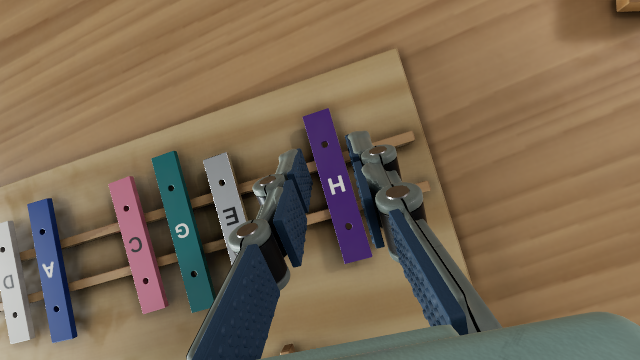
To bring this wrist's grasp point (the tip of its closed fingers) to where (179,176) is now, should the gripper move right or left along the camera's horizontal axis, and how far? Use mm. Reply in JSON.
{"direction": "left", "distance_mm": 123}

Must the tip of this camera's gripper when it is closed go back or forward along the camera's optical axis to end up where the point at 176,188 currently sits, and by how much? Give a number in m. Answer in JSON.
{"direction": "forward", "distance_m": 0.102}

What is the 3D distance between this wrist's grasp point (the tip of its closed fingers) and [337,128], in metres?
0.107

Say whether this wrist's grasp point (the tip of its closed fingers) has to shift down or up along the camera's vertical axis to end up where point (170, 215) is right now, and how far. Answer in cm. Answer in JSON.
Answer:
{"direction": "down", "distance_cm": 3.2}

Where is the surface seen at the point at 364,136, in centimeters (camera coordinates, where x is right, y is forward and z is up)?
(2.4, 17.1, 2.3)

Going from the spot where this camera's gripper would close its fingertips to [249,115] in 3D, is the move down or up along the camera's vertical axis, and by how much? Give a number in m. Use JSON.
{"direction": "up", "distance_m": 0.054}

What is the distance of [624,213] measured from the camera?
0.240 m

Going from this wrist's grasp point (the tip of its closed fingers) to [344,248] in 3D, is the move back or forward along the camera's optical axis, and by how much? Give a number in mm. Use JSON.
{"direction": "forward", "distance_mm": 77}

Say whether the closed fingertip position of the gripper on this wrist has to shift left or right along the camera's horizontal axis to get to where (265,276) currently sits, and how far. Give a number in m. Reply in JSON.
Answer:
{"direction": "left", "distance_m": 0.024}

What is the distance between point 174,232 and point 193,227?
0.058 ft

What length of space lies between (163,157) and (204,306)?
12.9 cm

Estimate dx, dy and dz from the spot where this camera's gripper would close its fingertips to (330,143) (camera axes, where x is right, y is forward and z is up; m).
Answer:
(0.004, 0.082, 0.026)

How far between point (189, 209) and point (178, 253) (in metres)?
0.038

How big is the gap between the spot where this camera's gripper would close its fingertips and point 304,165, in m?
0.021

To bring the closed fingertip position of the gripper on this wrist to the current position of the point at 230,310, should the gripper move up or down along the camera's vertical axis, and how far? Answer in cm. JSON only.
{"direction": "down", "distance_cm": 3.8}

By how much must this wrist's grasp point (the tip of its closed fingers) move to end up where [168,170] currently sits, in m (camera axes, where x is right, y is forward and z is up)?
(-0.133, 0.104, 0.006)

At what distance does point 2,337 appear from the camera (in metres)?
0.315

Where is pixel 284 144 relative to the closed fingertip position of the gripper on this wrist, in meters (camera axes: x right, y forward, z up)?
(-0.035, 0.106, 0.028)

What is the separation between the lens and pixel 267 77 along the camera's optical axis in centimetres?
28.9

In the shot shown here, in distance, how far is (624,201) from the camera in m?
0.240
